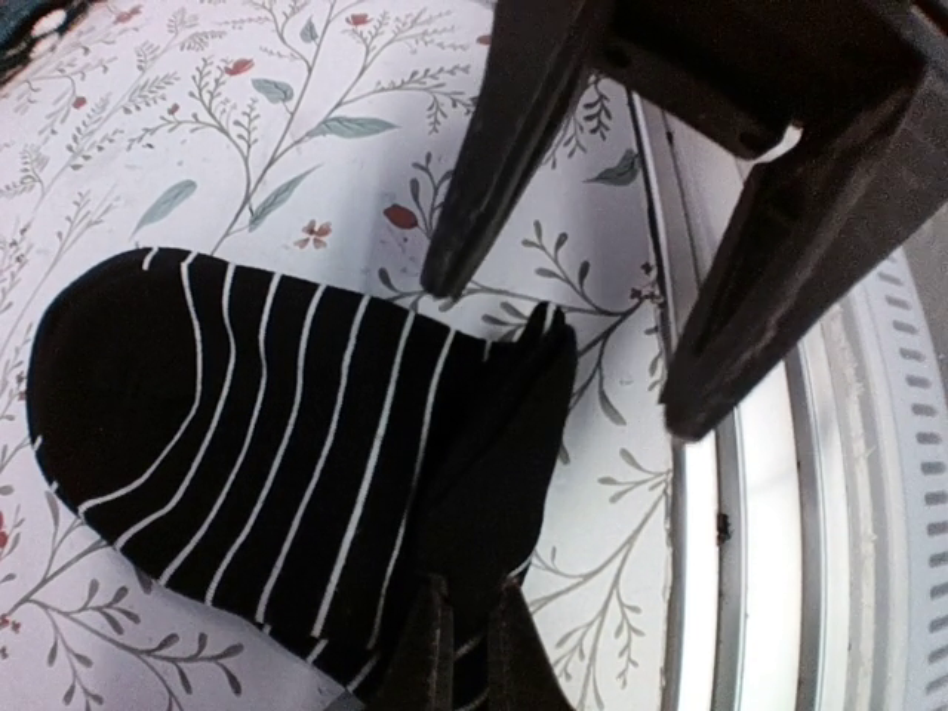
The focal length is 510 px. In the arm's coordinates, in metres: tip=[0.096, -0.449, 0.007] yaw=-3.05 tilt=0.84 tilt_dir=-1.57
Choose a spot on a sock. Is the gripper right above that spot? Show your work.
Sock: pixel (248, 425)
Where the gripper would land: (471, 604)
Offset right in the picture ~ -0.051 m
Offset up in the picture ~ 0.037 m
Picture right, in the arm's axes = (cos(yaw), sin(yaw)) = (cos(-3.05), sin(-3.05)) = (-0.996, -0.091)
Picture up, in the arm's axes = (-sin(yaw), cos(yaw)) = (0.091, -0.996)
Move = offset right * picture right + offset up * picture up = -0.051 * (-0.996, -0.091) + 0.037 * (0.091, -0.996) = (0.054, -0.032) m
New position = tip + move = (0.096, -0.449) + (0.054, -0.032) = (0.150, -0.481) m
Length of the move = sqrt(0.054**2 + (-0.032)**2) = 0.063 m
Lined up (within 0.02 m)? 0.063 >= 0.02, so no
